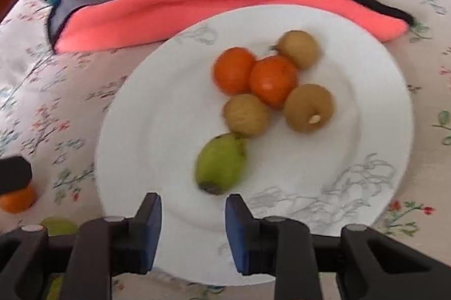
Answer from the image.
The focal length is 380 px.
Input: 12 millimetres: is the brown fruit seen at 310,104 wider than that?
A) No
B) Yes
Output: B
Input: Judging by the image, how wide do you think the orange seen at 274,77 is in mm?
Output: 27 millimetres
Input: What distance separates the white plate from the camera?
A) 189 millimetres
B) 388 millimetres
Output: A
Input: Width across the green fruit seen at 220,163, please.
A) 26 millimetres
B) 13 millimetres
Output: A
